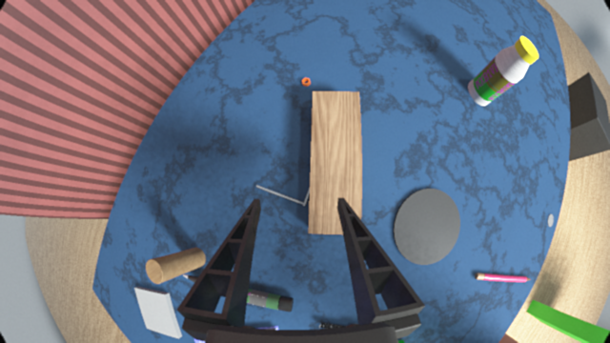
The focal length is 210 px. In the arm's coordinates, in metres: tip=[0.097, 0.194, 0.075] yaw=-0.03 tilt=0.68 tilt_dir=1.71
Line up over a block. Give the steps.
Block: at (335, 159)
Going straight down, the gripper lands at: (310, 203)
Gap right in the image ≈ 0.028 m
Gap up in the image ≈ 0.041 m
Image right, in the arm's axes = (cos(yaw), sin(yaw)) = (cos(-0.03), sin(-0.03)) = (1.000, -0.030)
Image up, in the arm's axes = (-sin(yaw), cos(yaw)) = (0.030, 1.000)
Move = gap right × image right + gap up × image up = 0.028 × (1.000, -0.030) + 0.041 × (0.030, 1.000) = (0.029, 0.040) m
New position = tip + move = (0.097, 0.194) + (0.029, 0.040) = (0.126, 0.234) m
Distance to move = √(0.029² + 0.040²) = 0.049 m
Already lined up (within 0.02 m)? 0.049 ≥ 0.02, so no
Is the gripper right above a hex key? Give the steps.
Hex key: at (285, 196)
Going straight down, the gripper lands at: (310, 203)
Gap right in the image ≈ -0.027 m
Gap up in the image ≈ 0.008 m
Image right, in the arm's axes = (cos(yaw), sin(yaw)) = (cos(-0.03), sin(-0.03)) = (1.000, -0.030)
Image up, in the arm's axes = (-sin(yaw), cos(yaw)) = (0.030, 1.000)
Move = gap right × image right + gap up × image up = -0.027 × (1.000, -0.030) + 0.008 × (0.030, 1.000) = (-0.027, 0.009) m
New position = tip + move = (0.097, 0.194) + (-0.027, 0.009) = (0.070, 0.203) m
Distance to move = √((-0.027)² + 0.009²) = 0.028 m
Lined up (within 0.02 m)? 0.028 ≥ 0.02, so no
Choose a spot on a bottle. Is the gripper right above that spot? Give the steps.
Bottle: at (502, 71)
Going straight down, the gripper lands at: (310, 203)
Gap right in the image ≈ 0.238 m
Gap up in the image ≈ 0.132 m
Image right, in the arm's axes = (cos(yaw), sin(yaw)) = (cos(-0.03), sin(-0.03)) = (1.000, -0.030)
Image up, in the arm's axes = (-sin(yaw), cos(yaw)) = (0.030, 1.000)
Move = gap right × image right + gap up × image up = 0.238 × (1.000, -0.030) + 0.132 × (0.030, 1.000) = (0.242, 0.125) m
New position = tip + move = (0.097, 0.194) + (0.242, 0.125) = (0.339, 0.319) m
Distance to move = √(0.242² + 0.125²) = 0.272 m
Lined up (within 0.02 m)? 0.272 ≥ 0.02, so no
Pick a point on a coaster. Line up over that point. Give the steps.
Coaster: at (426, 226)
Going straight down, the gripper lands at: (310, 203)
Gap right in the image ≈ 0.133 m
Gap up in the image ≈ -0.033 m
Image right, in the arm's axes = (cos(yaw), sin(yaw)) = (cos(-0.03), sin(-0.03)) = (1.000, -0.030)
Image up, in the arm's axes = (-sin(yaw), cos(yaw)) = (0.030, 1.000)
Move = gap right × image right + gap up × image up = 0.133 × (1.000, -0.030) + (-0.033) × (0.030, 1.000) = (0.132, -0.037) m
New position = tip + move = (0.097, 0.194) + (0.132, -0.037) = (0.229, 0.157) m
Distance to move = √(0.132² + (-0.037)²) = 0.137 m
Already lined up (within 0.02 m)? 0.137 ≥ 0.02, so no
